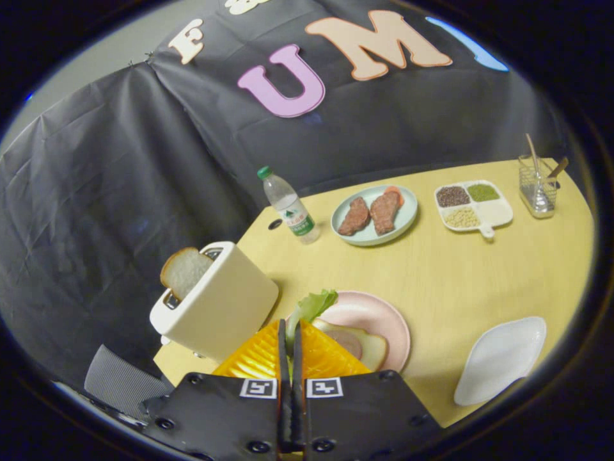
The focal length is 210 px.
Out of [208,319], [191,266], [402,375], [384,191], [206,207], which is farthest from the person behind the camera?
[206,207]

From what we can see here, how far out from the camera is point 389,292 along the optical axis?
30.4 centimetres

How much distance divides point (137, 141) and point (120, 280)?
0.637 m

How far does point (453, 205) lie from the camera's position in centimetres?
35.4

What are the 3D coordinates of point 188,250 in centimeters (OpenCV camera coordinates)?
(-19.6, 3.6, 30.9)

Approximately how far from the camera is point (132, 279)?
56.7cm

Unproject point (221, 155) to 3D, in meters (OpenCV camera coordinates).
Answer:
(-0.365, -0.381, 0.809)

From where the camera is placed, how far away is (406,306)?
26.7 centimetres

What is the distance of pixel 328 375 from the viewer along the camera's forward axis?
0.073m

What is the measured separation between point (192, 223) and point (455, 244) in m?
0.864

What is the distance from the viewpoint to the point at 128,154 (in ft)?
1.802

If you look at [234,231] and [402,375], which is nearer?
[402,375]

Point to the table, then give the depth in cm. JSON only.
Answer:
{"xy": [454, 282], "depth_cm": 25.5}

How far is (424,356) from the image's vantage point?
18.6 centimetres

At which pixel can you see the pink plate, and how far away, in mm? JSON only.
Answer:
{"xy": [384, 317], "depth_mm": 255}

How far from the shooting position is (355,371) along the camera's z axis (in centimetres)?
7.5

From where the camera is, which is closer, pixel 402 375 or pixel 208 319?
pixel 402 375

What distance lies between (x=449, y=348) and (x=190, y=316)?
35.7 centimetres

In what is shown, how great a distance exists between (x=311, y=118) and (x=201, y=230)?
659mm
